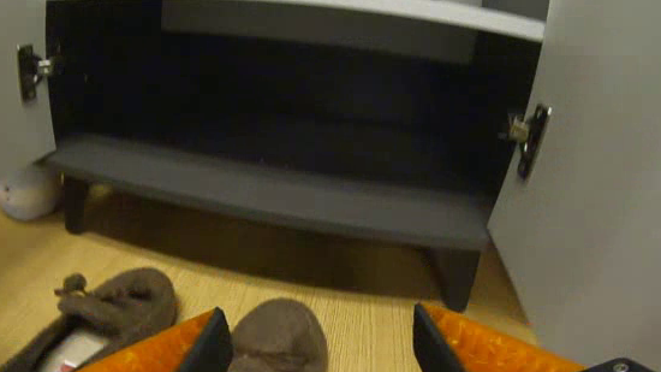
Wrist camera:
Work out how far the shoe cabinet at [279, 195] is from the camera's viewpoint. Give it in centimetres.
Approx. 35.5 cm
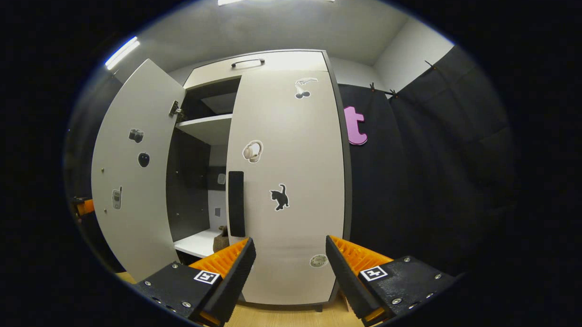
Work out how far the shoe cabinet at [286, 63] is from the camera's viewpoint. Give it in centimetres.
Approx. 39.5 cm
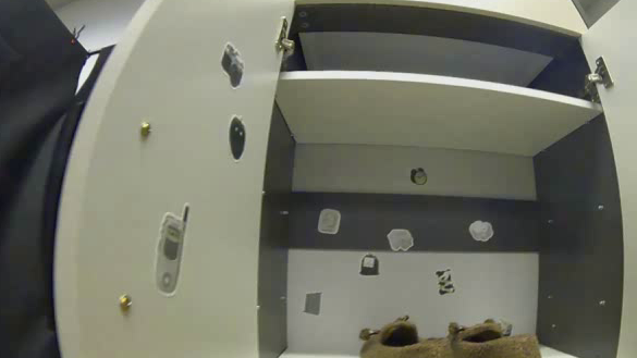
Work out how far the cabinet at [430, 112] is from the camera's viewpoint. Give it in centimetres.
Approx. 54.7 cm
